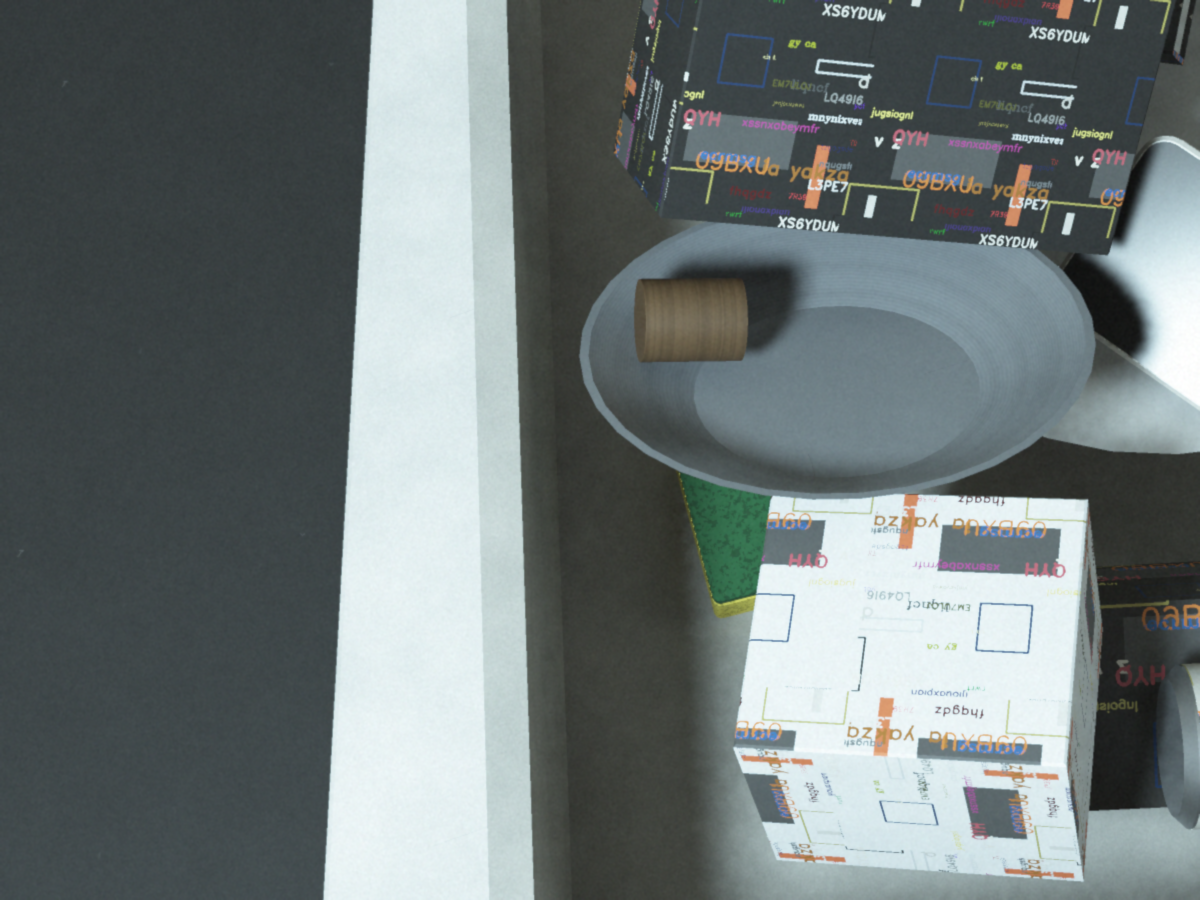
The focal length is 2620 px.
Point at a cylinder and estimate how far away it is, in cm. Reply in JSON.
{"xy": [690, 319], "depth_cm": 85.8}
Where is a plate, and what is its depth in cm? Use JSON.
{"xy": [847, 361], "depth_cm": 88.5}
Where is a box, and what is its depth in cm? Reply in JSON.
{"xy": [925, 683], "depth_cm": 77.3}
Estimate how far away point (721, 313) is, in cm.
86.0
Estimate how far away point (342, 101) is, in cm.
190.4
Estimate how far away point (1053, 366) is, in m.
0.851
